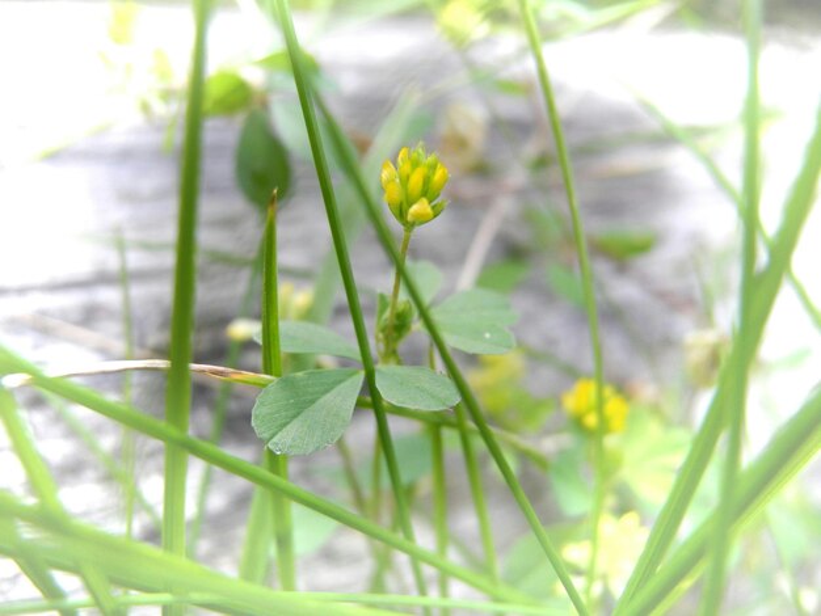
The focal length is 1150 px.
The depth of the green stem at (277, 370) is 93 mm.
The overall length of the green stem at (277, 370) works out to 31 mm.
